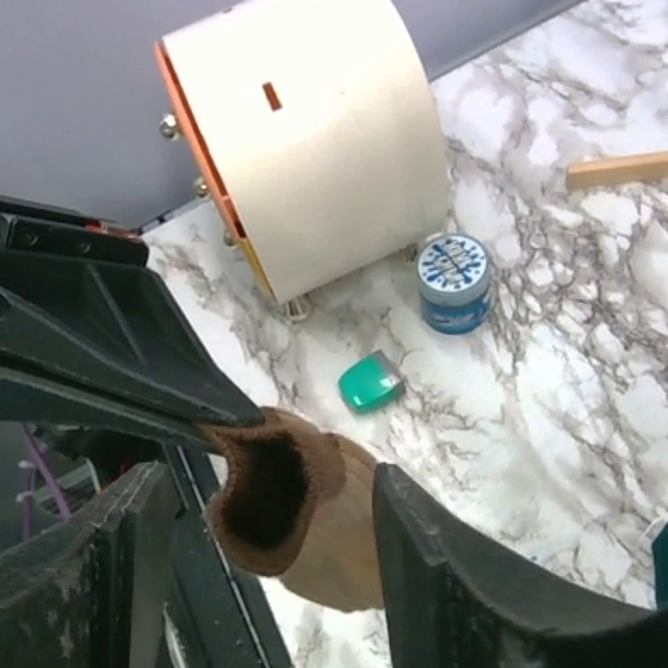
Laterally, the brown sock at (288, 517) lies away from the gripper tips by 4 mm right.
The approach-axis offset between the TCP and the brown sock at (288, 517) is 6 mm.
